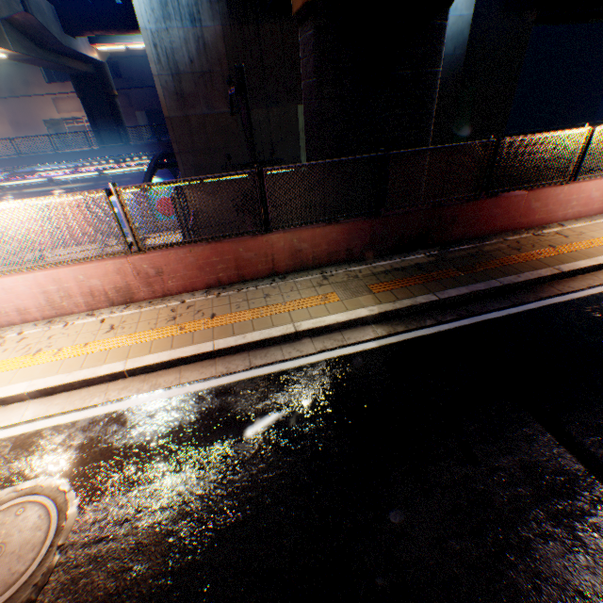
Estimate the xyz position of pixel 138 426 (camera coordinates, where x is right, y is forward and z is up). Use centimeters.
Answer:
(-220, 406, -168)

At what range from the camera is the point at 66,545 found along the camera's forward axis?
299 centimetres

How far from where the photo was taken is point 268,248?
249 inches

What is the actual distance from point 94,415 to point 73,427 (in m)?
0.27

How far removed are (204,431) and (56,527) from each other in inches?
64.8

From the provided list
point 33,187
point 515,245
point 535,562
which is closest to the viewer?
point 535,562

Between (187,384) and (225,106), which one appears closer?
(187,384)

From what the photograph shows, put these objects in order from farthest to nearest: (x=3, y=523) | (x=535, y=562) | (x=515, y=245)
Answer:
(x=515, y=245) → (x=3, y=523) → (x=535, y=562)

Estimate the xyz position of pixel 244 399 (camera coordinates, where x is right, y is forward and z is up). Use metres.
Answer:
(-0.81, 4.29, -1.40)

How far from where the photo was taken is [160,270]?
19.7 feet

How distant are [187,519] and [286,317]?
127 inches

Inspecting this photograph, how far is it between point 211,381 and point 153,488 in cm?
155

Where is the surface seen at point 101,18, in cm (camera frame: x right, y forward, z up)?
(-1275, 1920, 1803)

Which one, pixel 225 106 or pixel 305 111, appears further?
pixel 225 106

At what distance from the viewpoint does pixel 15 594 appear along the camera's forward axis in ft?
8.88

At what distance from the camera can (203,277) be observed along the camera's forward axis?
630 cm

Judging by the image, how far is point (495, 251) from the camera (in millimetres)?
7027

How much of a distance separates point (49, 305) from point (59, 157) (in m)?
24.5

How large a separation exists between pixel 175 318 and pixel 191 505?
3.33 meters

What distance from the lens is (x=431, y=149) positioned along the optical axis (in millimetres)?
6051

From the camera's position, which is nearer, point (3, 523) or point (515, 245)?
point (3, 523)

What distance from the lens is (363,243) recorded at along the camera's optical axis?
684 cm

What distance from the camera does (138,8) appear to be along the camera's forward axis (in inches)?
461
